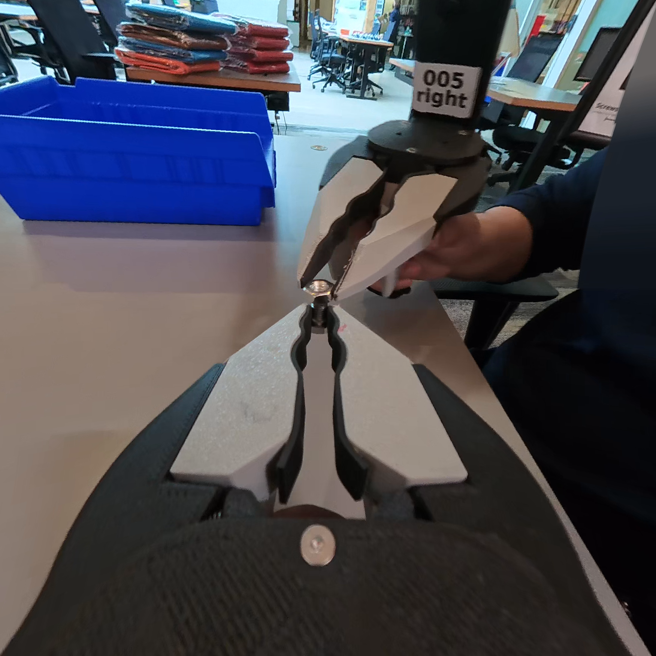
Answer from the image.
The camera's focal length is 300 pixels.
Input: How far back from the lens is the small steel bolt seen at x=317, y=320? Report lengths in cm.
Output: 13.6 cm.
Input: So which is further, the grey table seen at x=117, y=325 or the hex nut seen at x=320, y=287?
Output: The grey table.
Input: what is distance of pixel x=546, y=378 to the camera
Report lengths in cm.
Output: 27.6 cm.
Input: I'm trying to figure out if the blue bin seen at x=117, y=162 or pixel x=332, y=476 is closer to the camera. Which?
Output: Pixel x=332, y=476.
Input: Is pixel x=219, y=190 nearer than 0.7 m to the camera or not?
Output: Yes.
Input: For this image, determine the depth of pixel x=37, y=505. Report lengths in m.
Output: 0.149 m.
